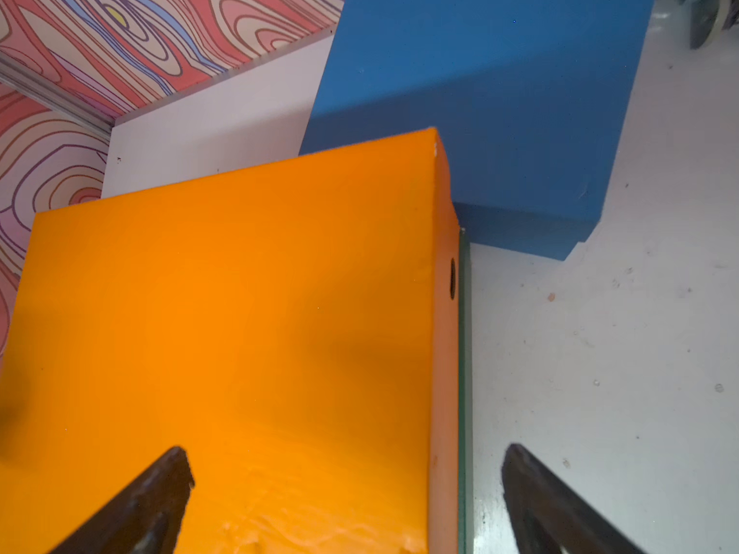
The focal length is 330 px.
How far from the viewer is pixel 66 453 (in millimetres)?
197

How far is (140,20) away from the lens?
0.51m

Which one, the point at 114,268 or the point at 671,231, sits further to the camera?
the point at 671,231

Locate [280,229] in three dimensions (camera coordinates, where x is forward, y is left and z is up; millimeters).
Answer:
(169, 47, 23)

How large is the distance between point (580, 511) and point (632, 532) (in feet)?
0.97

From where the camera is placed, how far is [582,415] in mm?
298

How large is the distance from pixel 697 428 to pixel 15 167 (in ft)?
3.41

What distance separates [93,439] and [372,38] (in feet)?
1.24

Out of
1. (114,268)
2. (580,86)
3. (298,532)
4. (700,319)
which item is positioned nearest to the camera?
(298,532)

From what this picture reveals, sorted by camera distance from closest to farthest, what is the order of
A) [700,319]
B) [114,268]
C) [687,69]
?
[114,268] → [700,319] → [687,69]

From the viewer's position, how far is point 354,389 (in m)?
0.14

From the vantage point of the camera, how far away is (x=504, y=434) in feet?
1.04

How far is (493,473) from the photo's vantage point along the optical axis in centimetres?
31.3

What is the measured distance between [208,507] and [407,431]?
10.8cm

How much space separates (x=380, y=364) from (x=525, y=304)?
0.802ft

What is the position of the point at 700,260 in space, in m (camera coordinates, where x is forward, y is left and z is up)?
(0.293, -0.279, 0.013)

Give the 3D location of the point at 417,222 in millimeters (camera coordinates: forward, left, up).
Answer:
(146, -21, 23)

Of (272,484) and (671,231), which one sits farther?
(671,231)

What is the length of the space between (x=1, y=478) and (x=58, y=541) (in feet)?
0.27

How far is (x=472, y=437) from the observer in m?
0.33

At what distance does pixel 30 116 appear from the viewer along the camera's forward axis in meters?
0.61

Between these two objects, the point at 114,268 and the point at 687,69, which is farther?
the point at 687,69

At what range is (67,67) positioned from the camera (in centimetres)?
59.3
